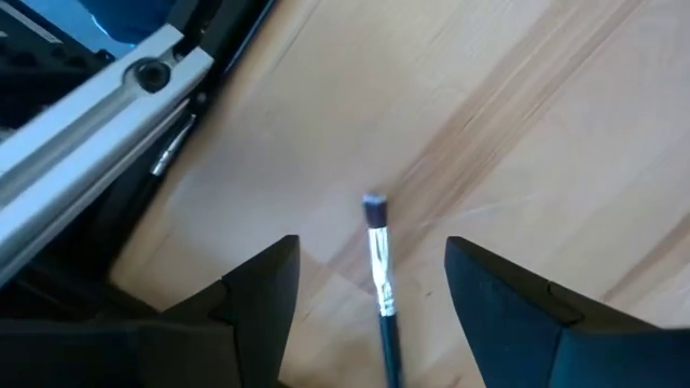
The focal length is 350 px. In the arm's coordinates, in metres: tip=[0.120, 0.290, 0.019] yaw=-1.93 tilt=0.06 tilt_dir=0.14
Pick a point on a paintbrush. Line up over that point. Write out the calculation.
Paintbrush: pixel (377, 253)
Spot straight below the gripper: (373, 218)
Gap right in the picture ≈ 0.003 m
Gap up in the picture ≈ -0.016 m
Picture right, in the arm's axes = (cos(yaw), sin(yaw)) = (cos(-1.93), sin(-1.93)) = (-0.352, -0.936)
Picture up, in the arm's axes = (-sin(yaw), cos(yaw)) = (0.936, -0.352)
Move = gap right × picture right + gap up × picture up = 0.003 × (-0.352, -0.936) + (-0.016) × (0.936, -0.352) = (-0.016, 0.003) m
Target = tip + move = (0.120, 0.290) + (-0.016, 0.003) = (0.104, 0.293) m
Length of the move = √((-0.016)² + 0.003²) = 0.016 m
Lined up before moving (within 0.02 m)? 0.016 < 0.02, so yes
